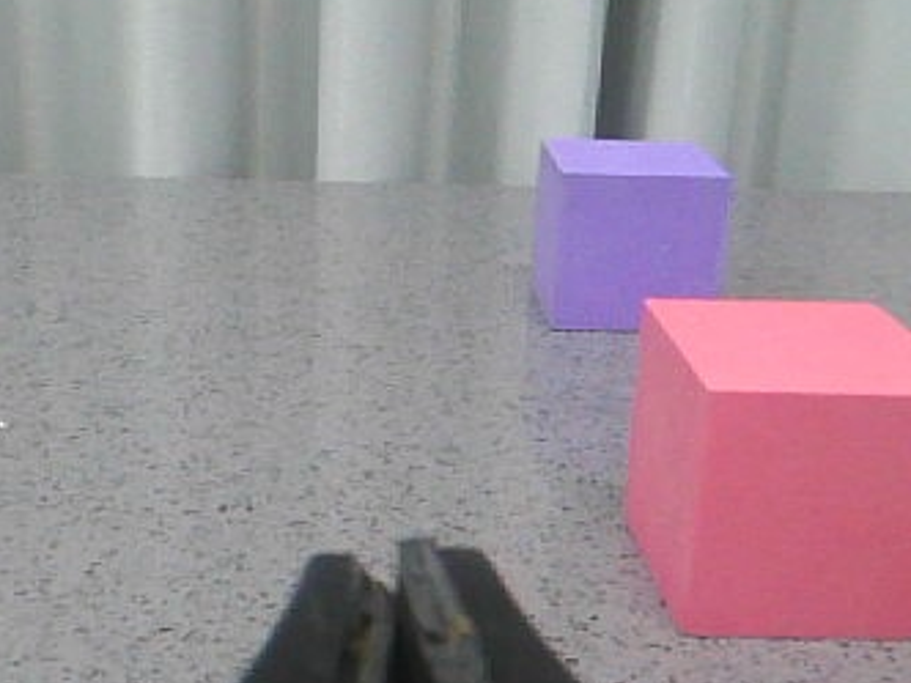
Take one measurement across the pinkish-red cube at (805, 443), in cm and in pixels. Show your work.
Actual size ≈ 8.1 cm
Edges: (800, 634), (809, 303)
Size in pixels = √((809 − 800)² + (634 − 303)²) = 331 px
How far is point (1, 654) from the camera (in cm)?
29.0
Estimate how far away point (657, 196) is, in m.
0.481
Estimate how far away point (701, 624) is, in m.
0.305
